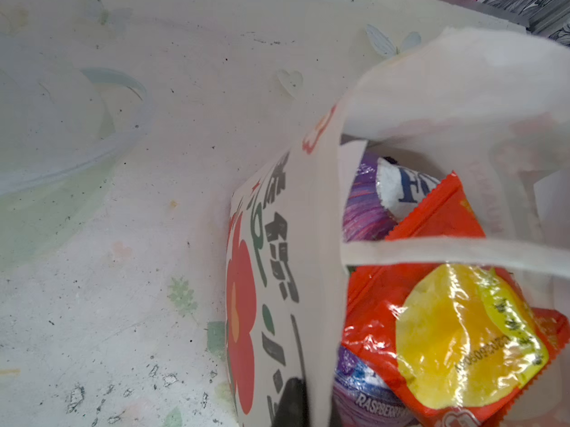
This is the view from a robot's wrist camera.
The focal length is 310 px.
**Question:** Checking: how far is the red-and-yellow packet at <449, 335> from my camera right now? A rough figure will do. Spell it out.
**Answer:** Twelve centimetres

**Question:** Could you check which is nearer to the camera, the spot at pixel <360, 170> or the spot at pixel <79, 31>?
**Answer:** The spot at pixel <360, 170>

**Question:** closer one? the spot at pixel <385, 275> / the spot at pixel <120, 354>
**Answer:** The spot at pixel <385, 275>

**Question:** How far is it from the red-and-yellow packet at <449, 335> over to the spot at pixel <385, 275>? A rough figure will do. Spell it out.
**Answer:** Four centimetres

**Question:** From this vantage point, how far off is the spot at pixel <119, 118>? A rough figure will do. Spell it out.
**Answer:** Thirty-one centimetres

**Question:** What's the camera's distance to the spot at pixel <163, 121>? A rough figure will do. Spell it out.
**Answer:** Thirty-two centimetres

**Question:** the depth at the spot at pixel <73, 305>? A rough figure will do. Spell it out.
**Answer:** Twenty-seven centimetres

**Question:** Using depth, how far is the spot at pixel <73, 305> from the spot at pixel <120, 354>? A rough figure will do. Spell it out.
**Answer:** Five centimetres

